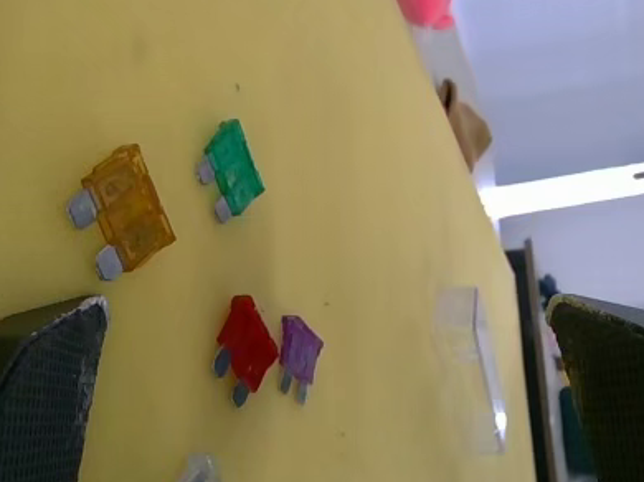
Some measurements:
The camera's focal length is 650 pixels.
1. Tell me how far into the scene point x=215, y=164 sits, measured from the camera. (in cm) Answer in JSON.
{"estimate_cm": 14.7}
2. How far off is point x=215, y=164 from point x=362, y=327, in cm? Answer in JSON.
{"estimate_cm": 10.7}
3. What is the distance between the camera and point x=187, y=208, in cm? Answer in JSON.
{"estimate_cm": 13.9}
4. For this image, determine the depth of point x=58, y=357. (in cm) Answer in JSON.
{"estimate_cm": 7.7}
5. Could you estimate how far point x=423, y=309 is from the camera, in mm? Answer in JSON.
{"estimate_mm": 325}
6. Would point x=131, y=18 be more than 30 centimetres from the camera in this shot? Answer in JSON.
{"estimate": false}
